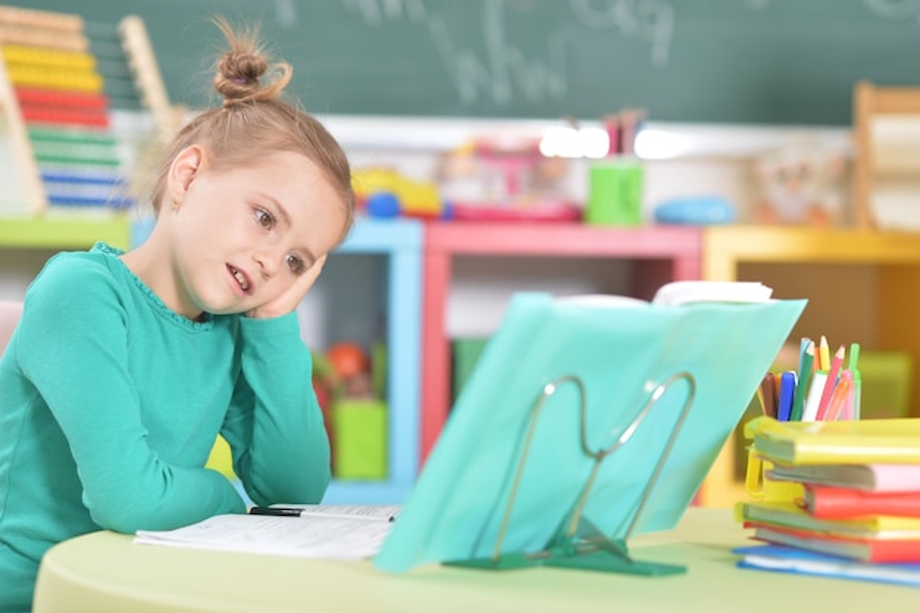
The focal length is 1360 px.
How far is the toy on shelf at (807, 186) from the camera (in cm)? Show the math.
Edges: (753, 173), (848, 173)
Real size ≈ 22.6 cm
Size in the image = 848 − 753 = 95 px
Depth = focal length × real size / size in the image = 1360 × 22.6 / 95 = 323.5 cm
